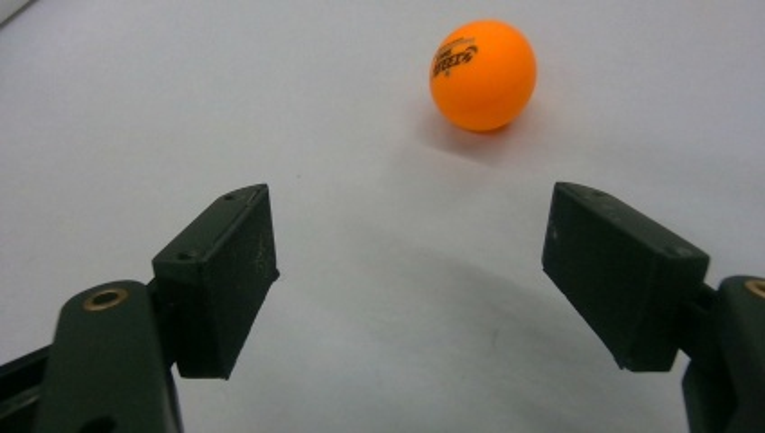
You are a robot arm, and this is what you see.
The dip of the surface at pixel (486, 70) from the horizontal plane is 44 deg.
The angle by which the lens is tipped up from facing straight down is 31 deg.
